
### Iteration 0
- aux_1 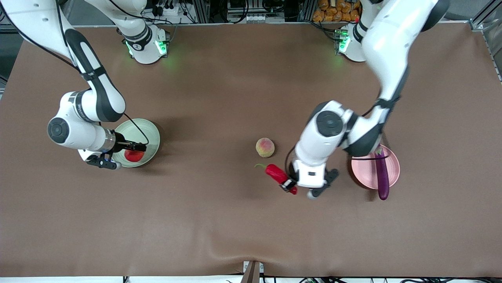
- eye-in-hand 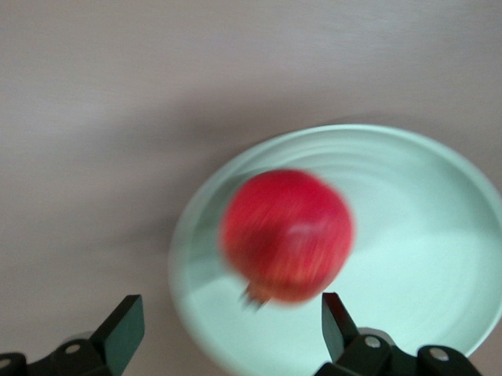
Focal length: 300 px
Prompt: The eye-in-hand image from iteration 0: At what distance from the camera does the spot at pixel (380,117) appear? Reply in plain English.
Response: In camera coordinates, the spot at pixel (380,117) has a depth of 19.4 cm.

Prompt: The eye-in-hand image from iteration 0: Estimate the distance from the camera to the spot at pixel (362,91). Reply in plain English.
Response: From where the picture was taken, the spot at pixel (362,91) is about 18.9 cm away.


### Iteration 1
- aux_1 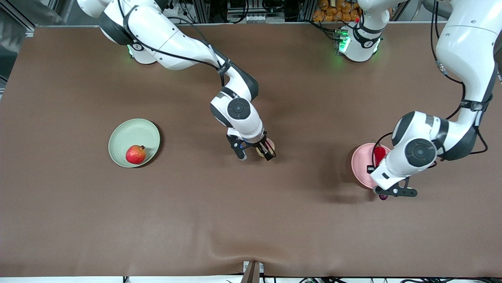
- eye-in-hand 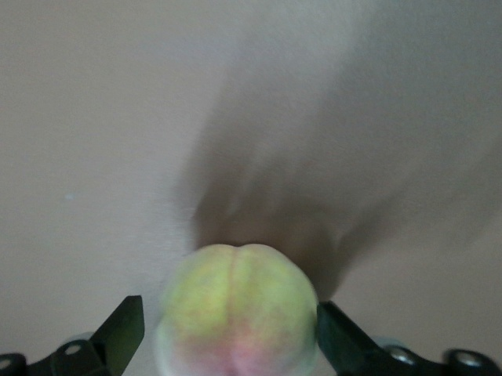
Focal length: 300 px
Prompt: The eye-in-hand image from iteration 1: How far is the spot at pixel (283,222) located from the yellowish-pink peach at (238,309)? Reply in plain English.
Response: The straight-line distance between the spot at pixel (283,222) and the yellowish-pink peach at (238,309) is 5.4 cm.

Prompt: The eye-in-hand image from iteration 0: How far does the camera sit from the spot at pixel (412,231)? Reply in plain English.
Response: The camera is separated from the spot at pixel (412,231) by 21.0 cm.

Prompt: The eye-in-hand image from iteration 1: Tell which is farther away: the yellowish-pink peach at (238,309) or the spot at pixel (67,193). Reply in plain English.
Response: Of the yellowish-pink peach at (238,309) and the spot at pixel (67,193), the one with the larger depth is the spot at pixel (67,193).

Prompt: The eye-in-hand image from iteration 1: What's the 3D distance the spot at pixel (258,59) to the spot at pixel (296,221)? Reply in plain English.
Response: The spot at pixel (258,59) and the spot at pixel (296,221) sit about 8.3 cm from each other.

